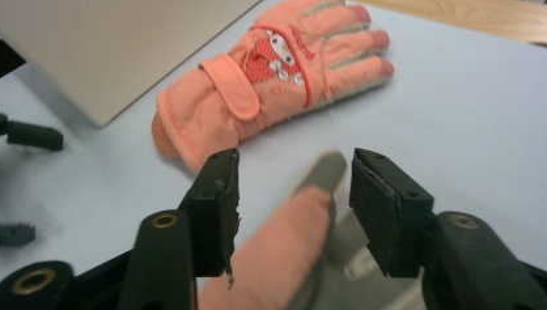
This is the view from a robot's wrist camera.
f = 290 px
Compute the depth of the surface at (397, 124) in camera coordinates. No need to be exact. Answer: 0.22 meters
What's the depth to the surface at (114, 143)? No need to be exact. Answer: 0.26 meters
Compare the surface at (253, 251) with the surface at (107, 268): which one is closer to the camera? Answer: the surface at (107, 268)
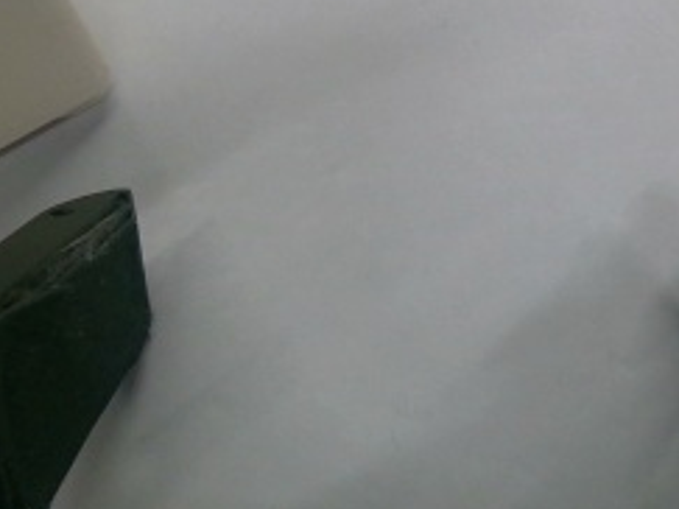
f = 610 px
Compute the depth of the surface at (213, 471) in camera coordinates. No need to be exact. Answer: 0.09 meters
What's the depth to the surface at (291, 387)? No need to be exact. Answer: 0.10 meters
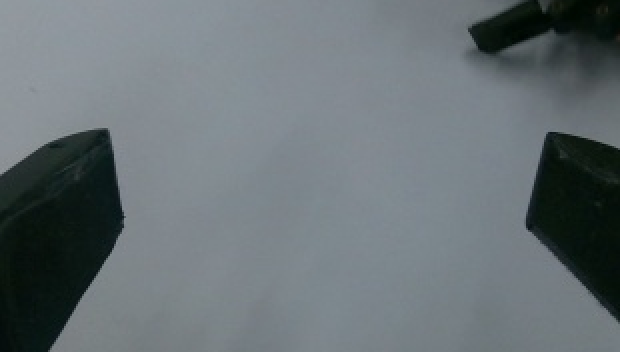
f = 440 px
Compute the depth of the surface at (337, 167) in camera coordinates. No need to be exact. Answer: 0.24 meters
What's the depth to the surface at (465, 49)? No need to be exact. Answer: 0.29 meters
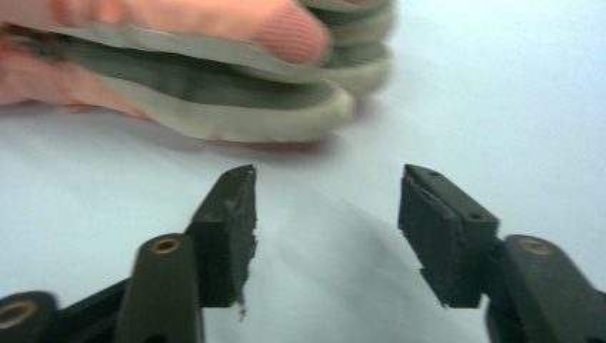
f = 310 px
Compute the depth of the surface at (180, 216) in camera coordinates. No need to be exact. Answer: 0.13 meters
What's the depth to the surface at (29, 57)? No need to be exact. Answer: 0.13 meters
